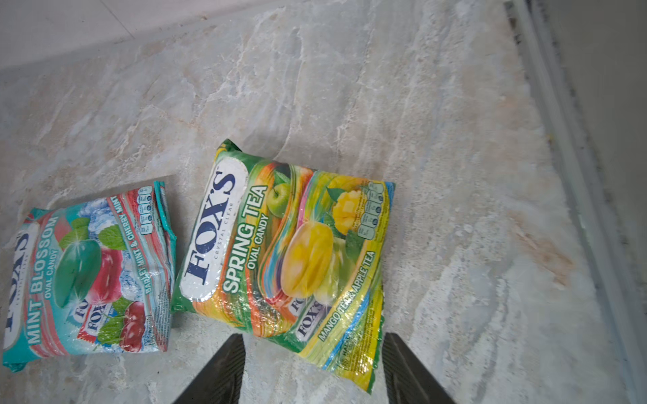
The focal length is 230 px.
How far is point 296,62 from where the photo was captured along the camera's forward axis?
0.227 m

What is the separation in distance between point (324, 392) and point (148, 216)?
203 millimetres

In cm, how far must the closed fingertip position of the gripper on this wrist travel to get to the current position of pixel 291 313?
6.6

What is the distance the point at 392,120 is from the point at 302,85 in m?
0.093

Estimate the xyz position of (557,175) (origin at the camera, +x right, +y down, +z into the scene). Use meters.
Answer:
(0.187, -0.030, 0.172)

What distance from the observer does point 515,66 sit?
19.3cm

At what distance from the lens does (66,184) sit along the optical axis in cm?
24.6

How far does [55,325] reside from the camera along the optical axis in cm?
18.2

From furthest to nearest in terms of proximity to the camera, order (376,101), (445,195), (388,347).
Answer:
1. (376,101)
2. (445,195)
3. (388,347)

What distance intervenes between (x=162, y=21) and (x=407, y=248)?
37.1cm

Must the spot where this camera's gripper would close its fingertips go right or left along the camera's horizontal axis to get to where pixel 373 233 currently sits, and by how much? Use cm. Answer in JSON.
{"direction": "right", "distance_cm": 4.5}

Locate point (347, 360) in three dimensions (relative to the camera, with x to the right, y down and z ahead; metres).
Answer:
(0.025, 0.090, 0.154)

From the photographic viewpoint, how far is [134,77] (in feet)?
0.848

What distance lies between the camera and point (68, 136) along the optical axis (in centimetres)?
25.8

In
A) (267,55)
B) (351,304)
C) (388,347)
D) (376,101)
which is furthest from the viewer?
(267,55)

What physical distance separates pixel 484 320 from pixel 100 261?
1.020 feet

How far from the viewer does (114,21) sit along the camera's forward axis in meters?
0.276

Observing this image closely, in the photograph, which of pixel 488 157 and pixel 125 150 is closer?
pixel 488 157

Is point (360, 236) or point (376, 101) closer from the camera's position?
point (360, 236)

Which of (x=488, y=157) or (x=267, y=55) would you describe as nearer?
(x=488, y=157)

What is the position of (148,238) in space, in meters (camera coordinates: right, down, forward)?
(-0.146, 0.017, 0.204)

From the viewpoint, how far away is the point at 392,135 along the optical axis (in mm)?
197

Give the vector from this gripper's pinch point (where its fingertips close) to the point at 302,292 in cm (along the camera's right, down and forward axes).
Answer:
(-0.5, -0.2, 6.5)

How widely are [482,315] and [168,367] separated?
252 millimetres

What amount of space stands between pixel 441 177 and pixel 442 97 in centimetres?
7.0

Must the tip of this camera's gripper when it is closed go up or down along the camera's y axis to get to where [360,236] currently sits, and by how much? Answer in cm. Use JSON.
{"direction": "up", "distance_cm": 3.7}

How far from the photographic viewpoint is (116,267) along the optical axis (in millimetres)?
197
